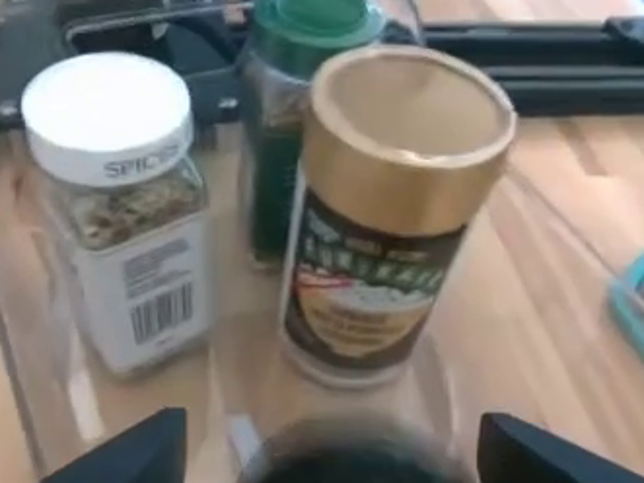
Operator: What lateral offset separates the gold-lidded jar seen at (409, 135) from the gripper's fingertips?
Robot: right by 2.4 centimeters
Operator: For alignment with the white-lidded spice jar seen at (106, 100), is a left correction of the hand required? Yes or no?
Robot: yes
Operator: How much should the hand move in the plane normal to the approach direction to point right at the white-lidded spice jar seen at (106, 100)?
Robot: left by 6.2 centimeters, then up by 5.2 centimeters
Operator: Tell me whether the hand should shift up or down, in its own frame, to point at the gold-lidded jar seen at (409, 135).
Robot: up
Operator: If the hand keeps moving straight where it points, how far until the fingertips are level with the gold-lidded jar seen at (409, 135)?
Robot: 8.6 centimeters
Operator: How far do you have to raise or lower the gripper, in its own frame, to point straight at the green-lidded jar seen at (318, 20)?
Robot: up by 7.7 centimeters
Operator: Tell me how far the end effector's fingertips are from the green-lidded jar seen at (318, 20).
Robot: 16.0 centimeters
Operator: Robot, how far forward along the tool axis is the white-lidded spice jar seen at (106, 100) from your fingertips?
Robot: 9.4 centimeters
